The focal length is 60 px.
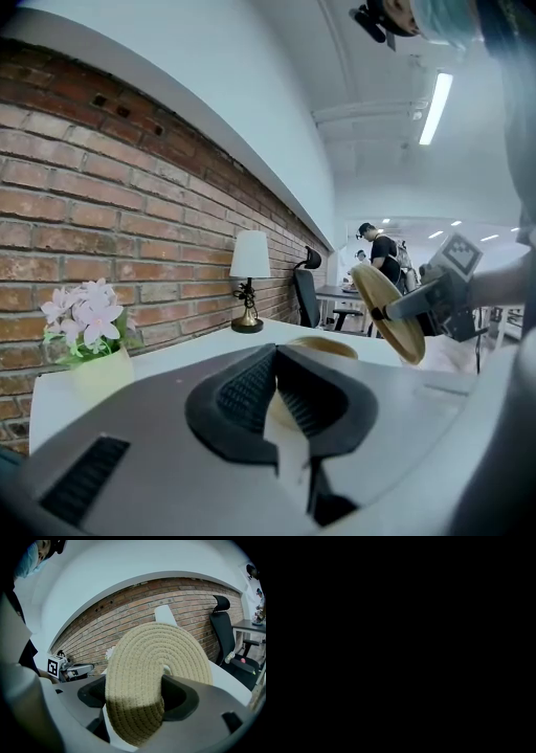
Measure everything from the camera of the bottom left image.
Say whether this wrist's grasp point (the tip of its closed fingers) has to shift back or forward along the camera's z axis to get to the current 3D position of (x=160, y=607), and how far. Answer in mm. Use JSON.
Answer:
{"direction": "forward", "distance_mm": 277}

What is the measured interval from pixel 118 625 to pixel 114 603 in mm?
227

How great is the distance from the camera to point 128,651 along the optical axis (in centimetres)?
8.4

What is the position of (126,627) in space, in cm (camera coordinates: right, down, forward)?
(-7.7, -16.9, 58.8)

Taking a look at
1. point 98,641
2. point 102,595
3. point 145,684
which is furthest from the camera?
point 98,641

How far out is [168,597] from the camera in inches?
18.25

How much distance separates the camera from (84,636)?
0.687m

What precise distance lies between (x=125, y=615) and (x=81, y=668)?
21.15 inches

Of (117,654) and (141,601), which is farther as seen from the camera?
(141,601)

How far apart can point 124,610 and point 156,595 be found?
33.3 centimetres

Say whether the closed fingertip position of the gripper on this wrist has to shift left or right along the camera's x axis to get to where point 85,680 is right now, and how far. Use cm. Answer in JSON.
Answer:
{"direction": "left", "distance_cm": 4.3}

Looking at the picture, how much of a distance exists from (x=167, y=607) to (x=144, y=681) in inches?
19.44

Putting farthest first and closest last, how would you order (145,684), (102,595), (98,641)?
(98,641) → (102,595) → (145,684)

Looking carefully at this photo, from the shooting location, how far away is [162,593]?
465 millimetres

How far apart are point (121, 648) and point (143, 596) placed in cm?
62.5

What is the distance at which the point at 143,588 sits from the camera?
1.570ft

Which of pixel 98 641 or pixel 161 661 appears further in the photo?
pixel 98 641

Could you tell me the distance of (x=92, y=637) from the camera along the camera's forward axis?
0.671 metres

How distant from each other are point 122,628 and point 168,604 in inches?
19.67

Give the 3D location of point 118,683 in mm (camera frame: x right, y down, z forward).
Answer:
(-19, 48, 69)

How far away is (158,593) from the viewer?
1.537 ft

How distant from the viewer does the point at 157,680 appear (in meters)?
0.080

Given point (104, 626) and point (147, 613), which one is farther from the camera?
point (104, 626)

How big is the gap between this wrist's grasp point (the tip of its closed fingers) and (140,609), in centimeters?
57.2

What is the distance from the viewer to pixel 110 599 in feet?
1.782

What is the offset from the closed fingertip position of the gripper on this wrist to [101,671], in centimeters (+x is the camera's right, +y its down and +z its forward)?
(-44.7, 32.0, 66.0)

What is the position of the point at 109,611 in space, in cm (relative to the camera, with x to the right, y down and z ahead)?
(-25.3, -34.7, 57.5)
